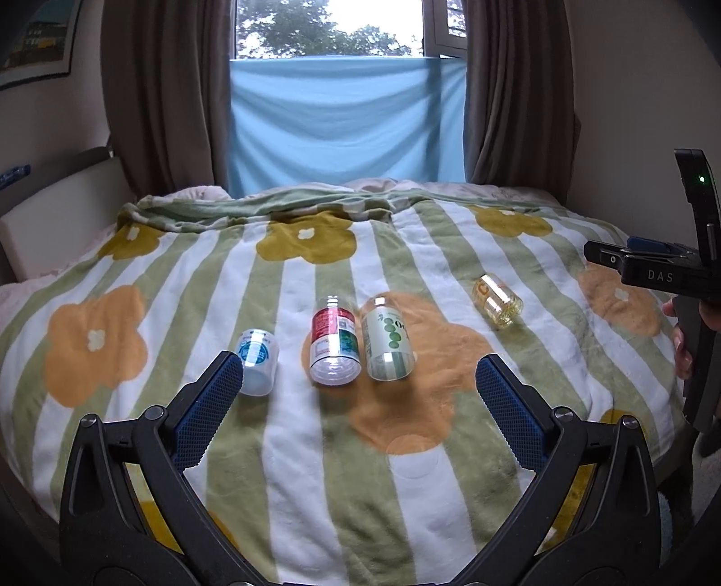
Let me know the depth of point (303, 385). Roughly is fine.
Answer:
34 cm
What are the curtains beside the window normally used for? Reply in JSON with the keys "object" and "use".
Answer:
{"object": "curtains", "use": "blocking light and giving privacy at a window"}
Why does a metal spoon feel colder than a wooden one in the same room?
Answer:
Metal conducts heat away from your hand faster than wood does, so it feels colder even at the same temperature.
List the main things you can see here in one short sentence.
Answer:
There is a bed with a flowery cover, some bottles and other containers, a window, curtains, a blue cloth, a framed picture and black gripper devices.
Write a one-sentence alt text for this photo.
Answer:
Four small containers lie on a striped, flowery bedspread in front of a pair of black gripper jaws.
